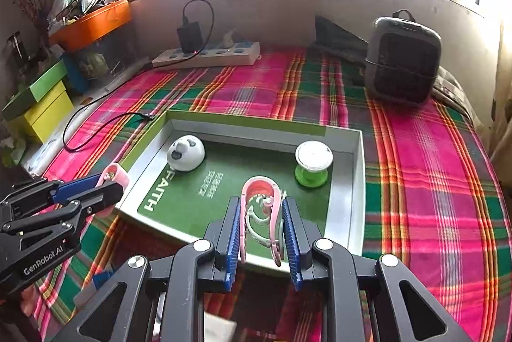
If the pink clip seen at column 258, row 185 and the white cap seen at column 314, row 156 were lined up directly in front of the lens without changing how far each is from it, which would be at least partly hidden, the pink clip or the white cap seen at column 314, row 156?

the white cap

Would the white cap seen at column 314, row 156 need a longer hook than the pink clip to pull it in to the camera?

yes

